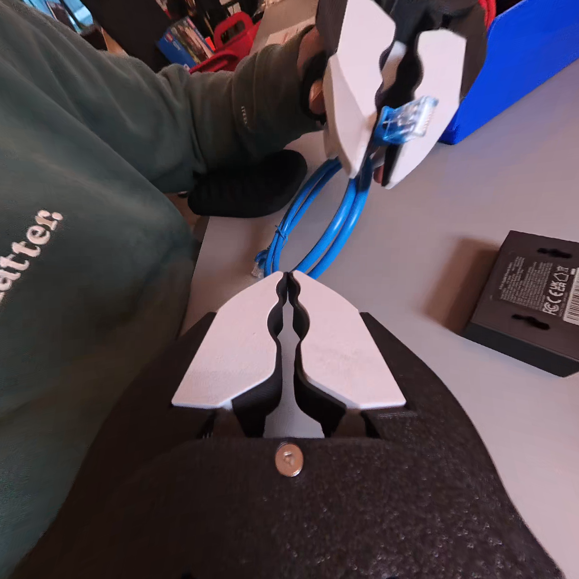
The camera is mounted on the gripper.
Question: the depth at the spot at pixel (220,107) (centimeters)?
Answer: About 30 cm

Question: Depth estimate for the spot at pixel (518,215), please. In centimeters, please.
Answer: About 20 cm

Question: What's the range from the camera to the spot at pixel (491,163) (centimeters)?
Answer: About 24 cm

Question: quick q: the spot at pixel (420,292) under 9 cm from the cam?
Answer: Nope

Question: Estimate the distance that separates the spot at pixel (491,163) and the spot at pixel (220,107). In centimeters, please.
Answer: About 31 cm

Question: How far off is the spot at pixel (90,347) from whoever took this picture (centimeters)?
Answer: About 19 cm

